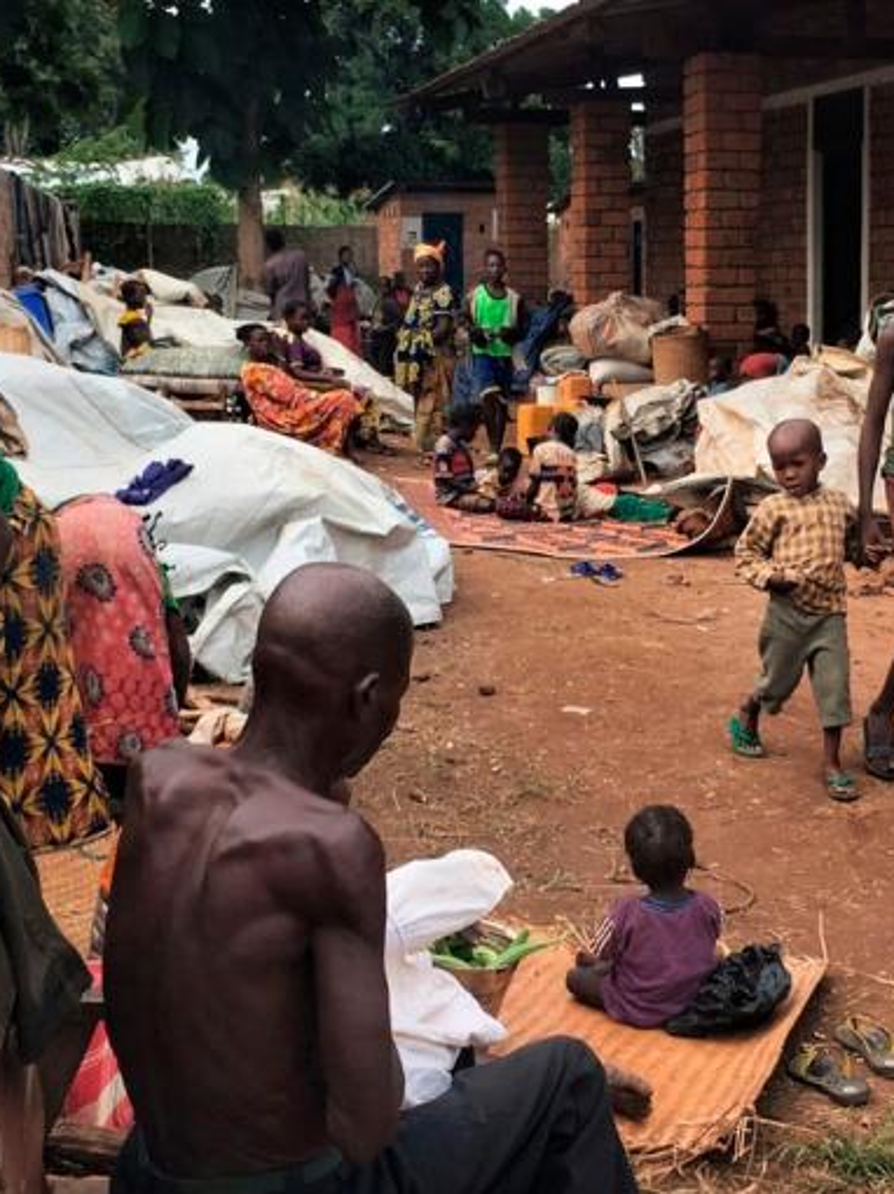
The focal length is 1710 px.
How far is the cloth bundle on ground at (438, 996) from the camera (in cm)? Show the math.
Edges: (449, 852), (444, 1092)
Physical span ≈ 35.2 cm
Span in pixels = √((449 − 444)² + (1092 − 852)²) = 240 px
Distance from the camera = focal length × physical span / span in pixels = 1710 × 35.2 / 240 = 250.8 cm
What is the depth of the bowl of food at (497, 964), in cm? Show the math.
Edges: (535, 931), (479, 1005)
Physical span ≈ 17.3 cm
Span in pixels = √((535 − 479)² + (1005 − 931)²) = 93 px
Distance from the camera = focal length × physical span / span in pixels = 1710 × 17.3 / 93 = 318.1 cm
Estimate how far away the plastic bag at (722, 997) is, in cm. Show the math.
Edges: (778, 943), (699, 1038)
Physical span ≈ 26.0 cm
Span in pixels = √((778 − 699)² + (1038 − 943)²) = 124 px
Distance from the camera = focal length × physical span / span in pixels = 1710 × 26.0 / 124 = 358.5 cm
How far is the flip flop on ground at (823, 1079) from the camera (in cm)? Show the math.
Edges: (790, 1055), (870, 1098)
Physical span ≈ 18.6 cm
Span in pixels = √((870 − 790)² + (1098 − 1055)²) = 91 px
Distance from the camera = focal length × physical span / span in pixels = 1710 × 18.6 / 91 = 349.5 cm
